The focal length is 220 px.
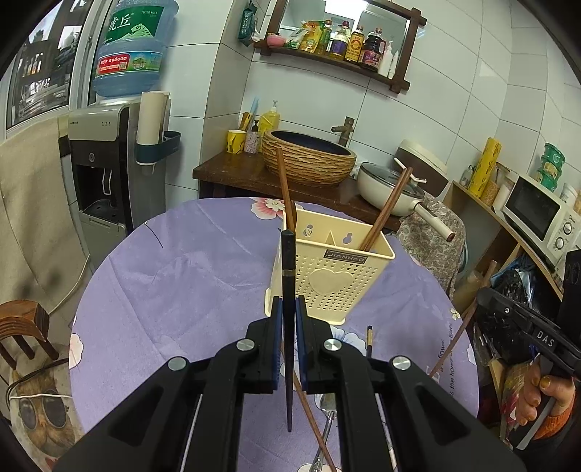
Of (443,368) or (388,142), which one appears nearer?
(443,368)

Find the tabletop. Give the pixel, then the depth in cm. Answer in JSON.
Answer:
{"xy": [189, 275], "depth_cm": 34.5}

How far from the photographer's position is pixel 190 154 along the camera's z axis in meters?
0.759

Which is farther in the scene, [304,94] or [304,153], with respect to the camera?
[304,94]

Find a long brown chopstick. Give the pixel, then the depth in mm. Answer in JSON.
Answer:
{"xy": [309, 410], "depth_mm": 220}

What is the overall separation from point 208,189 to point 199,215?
0.420 m

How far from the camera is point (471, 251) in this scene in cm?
102.2

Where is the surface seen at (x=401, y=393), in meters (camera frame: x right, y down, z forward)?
(0.035, 0.047, 0.052)

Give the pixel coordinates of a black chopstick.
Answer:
[287,275]

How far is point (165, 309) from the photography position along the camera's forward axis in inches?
11.16

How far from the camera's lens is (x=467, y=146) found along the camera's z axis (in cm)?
91.2

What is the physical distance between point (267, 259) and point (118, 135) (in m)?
0.573

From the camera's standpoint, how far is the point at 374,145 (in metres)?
1.033

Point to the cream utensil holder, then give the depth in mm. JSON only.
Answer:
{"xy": [332, 275], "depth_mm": 271}

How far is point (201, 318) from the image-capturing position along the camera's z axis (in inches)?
11.49

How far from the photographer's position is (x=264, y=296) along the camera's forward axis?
0.358 meters

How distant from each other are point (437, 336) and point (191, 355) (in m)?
0.447

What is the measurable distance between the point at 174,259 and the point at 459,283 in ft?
4.580

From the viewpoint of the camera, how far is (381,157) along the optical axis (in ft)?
3.506

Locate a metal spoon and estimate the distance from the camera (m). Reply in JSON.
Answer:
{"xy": [324, 425], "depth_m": 0.207}

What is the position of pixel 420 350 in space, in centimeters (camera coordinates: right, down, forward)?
(23.6, 19.0, 31.9)

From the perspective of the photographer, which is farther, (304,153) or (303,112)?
(303,112)
